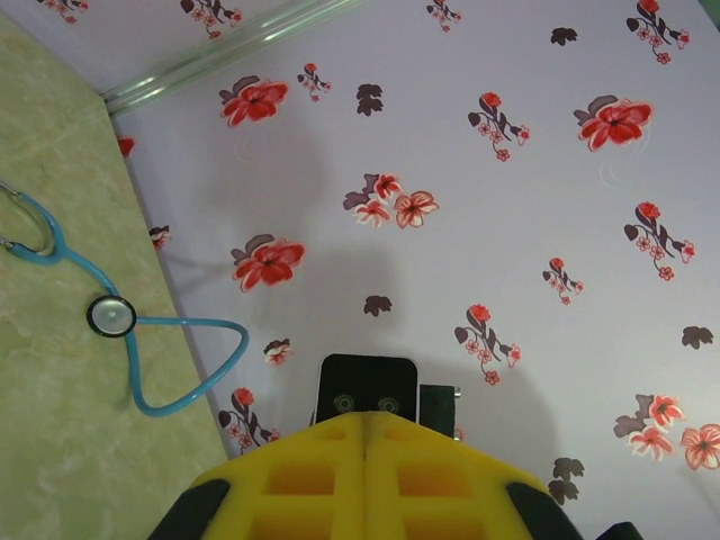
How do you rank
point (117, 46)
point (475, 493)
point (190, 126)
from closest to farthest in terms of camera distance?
point (475, 493) < point (117, 46) < point (190, 126)

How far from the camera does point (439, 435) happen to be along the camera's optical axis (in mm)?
78

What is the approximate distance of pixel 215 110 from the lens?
2.441 ft

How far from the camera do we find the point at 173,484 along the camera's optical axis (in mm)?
445

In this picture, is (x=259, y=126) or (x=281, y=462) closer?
(x=281, y=462)

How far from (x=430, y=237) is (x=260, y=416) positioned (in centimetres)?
37.1

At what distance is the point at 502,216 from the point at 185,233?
503 mm

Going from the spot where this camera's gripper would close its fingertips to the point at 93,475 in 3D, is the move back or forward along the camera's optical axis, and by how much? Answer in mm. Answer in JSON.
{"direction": "forward", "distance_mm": 258}

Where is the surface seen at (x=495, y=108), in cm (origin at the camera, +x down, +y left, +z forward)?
(-25.7, -21.6, 70.3)

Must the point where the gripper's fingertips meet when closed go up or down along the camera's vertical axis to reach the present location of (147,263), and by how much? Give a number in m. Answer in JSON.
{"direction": "up", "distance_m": 0.038}

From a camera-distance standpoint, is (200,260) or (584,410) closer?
(584,410)

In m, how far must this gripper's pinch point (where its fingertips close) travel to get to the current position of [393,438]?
0.017

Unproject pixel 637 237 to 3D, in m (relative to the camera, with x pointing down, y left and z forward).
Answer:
(-0.047, -0.411, 0.650)

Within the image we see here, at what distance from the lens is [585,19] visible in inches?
28.07

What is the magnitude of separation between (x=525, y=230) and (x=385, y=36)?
398 mm

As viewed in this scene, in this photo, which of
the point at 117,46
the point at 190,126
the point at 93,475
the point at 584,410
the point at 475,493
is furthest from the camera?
the point at 190,126

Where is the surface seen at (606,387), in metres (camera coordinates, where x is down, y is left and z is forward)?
(0.167, -0.349, 0.620)

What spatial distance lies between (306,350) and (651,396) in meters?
0.496

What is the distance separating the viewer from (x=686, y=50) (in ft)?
2.263

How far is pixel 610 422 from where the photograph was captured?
24.11 inches

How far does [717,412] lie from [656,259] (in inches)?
8.75

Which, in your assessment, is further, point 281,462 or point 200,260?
point 200,260

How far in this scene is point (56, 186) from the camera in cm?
47.8

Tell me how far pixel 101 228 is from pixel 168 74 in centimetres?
34.5

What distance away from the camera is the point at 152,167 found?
738mm

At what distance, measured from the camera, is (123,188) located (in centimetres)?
63.3

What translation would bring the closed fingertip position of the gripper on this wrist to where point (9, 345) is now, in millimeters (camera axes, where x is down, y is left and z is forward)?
(28, 267, 237)
